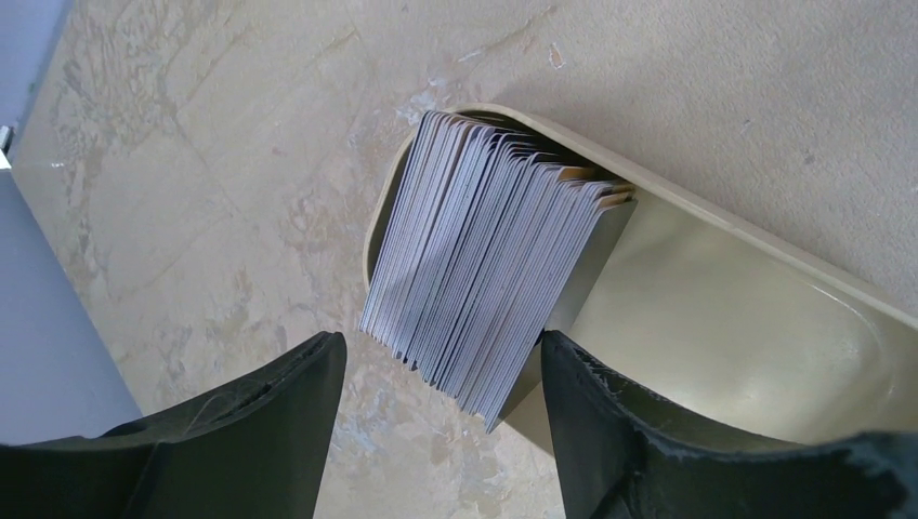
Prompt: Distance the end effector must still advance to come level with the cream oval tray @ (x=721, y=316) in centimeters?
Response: 1.8 cm

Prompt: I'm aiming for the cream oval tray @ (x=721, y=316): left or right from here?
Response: right

